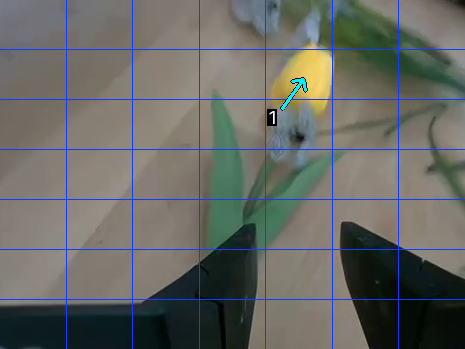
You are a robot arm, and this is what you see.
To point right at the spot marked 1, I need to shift 0.9 cm to the right and 4.7 cm up.
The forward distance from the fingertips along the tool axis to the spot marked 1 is 8.0 cm.
